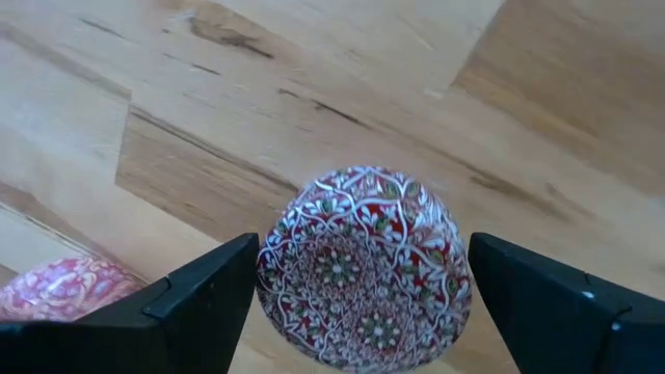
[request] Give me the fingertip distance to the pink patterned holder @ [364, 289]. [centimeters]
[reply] 2.2
